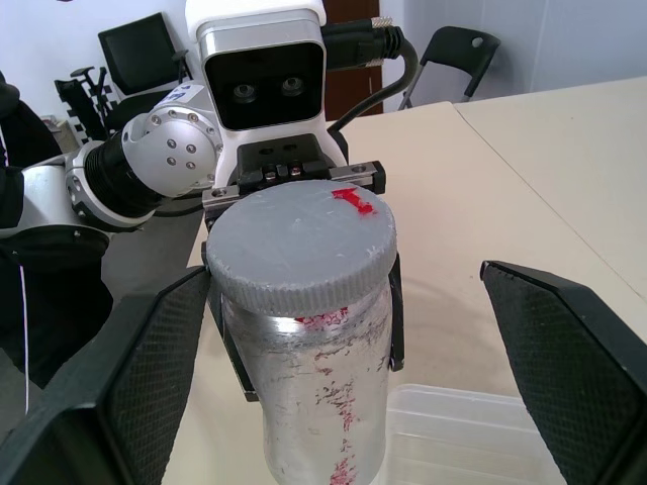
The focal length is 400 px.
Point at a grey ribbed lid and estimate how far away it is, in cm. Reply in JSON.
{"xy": [301, 248], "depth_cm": 9.1}
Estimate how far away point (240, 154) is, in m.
0.166
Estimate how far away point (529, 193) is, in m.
0.452
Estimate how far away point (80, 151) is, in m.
0.267
